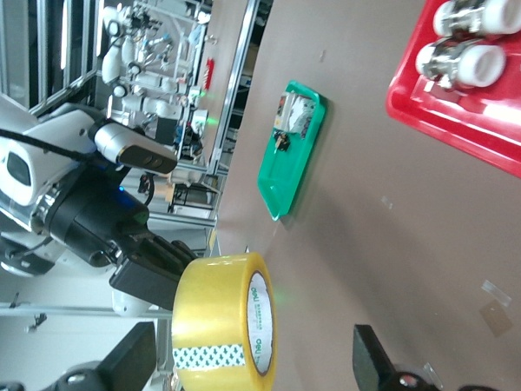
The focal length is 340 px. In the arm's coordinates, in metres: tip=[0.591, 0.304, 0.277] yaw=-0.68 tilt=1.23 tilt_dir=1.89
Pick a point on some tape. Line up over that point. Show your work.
Tape: at (222, 319)
Where the gripper would land: right of the image
Offset right in the image: about -0.080 m
Offset up in the image: about 0.013 m
Image right, in the arm's axes = (cos(yaw), sin(yaw)) = (cos(-0.68), sin(-0.68)) = (0.778, -0.629)
Image up, in the arm's axes = (-sin(yaw), cos(yaw)) = (0.629, 0.778)
Move = offset right * image right + offset up * image up = -0.080 * (0.778, -0.629) + 0.013 * (0.629, 0.778) = (-0.054, 0.060) m
Goal = tip + move = (0.591, 0.304) + (-0.054, 0.060) = (0.537, 0.364) m
Distance to move = sqrt((-0.054)^2 + 0.060^2) = 0.081 m
Already lined up (within 0.02 m)? 0.081 >= 0.02, so no
